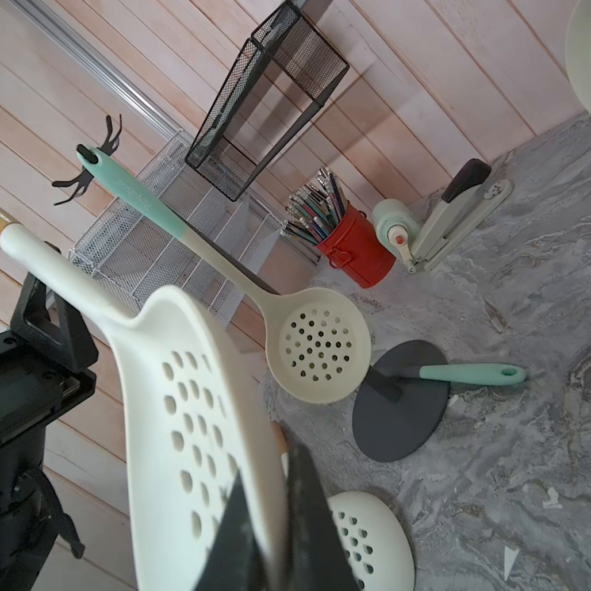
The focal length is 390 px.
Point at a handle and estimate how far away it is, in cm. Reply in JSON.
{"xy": [476, 373], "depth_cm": 36.6}
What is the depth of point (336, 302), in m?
0.390
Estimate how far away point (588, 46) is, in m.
0.294
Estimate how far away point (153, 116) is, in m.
0.937
